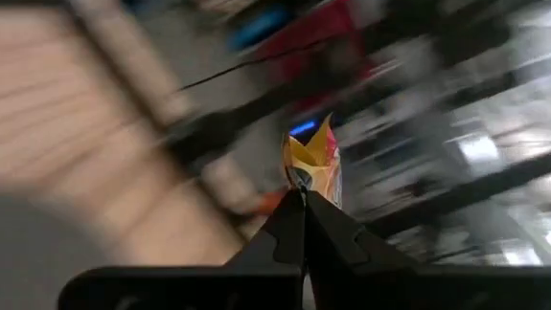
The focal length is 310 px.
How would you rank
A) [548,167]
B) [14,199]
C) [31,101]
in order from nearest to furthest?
1. [14,199]
2. [31,101]
3. [548,167]

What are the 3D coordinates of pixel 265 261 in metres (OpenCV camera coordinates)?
(-0.002, 0.021, 0.061)

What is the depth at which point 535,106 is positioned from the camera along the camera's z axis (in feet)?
8.327

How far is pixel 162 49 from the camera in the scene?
2.775 meters

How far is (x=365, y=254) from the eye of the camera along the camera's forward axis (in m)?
0.063

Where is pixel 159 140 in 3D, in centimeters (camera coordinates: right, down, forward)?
(-25.4, -3.3, 67.8)

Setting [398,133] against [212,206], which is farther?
[398,133]

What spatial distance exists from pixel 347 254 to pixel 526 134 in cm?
330.6

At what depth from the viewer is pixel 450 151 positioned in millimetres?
2771

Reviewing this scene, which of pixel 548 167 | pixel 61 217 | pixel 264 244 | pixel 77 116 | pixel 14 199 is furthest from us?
pixel 548 167

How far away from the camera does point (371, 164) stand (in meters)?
2.993

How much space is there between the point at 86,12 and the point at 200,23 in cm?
316.4

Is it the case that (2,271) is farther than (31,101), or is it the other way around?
(31,101)

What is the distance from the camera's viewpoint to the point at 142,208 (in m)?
0.556

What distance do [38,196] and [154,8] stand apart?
241.0cm

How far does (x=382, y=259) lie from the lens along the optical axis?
6.1cm

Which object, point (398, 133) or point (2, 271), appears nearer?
point (2, 271)

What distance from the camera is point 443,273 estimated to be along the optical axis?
0.117 feet

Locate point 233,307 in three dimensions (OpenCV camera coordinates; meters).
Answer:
(-0.005, 0.018, 0.037)

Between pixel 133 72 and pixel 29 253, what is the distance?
0.451 metres

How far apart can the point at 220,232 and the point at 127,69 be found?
0.422 m

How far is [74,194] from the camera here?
0.455 metres

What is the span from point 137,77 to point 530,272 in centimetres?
77.9
